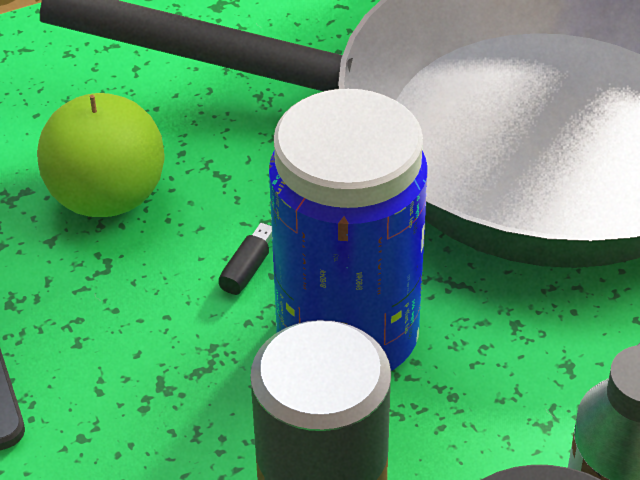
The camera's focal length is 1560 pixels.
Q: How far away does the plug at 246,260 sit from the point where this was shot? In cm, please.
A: 79.2 cm
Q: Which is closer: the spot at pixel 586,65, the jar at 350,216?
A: the jar at 350,216
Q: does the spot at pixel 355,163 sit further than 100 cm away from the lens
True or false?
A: false
